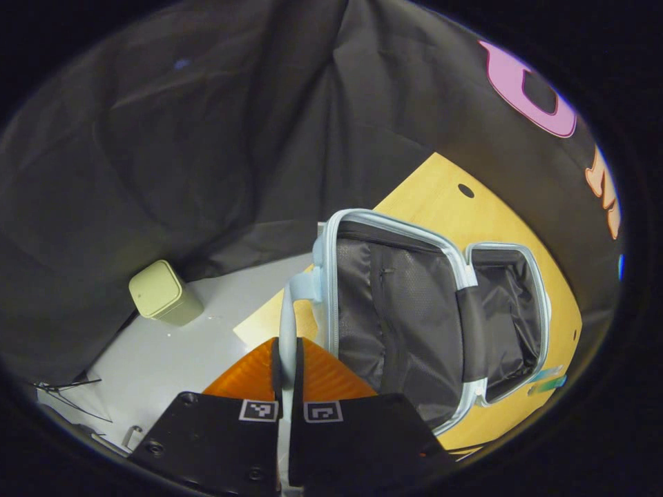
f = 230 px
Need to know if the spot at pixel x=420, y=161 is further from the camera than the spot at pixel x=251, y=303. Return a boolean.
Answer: false
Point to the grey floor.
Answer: x=176, y=359
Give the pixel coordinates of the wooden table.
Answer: x=439, y=197
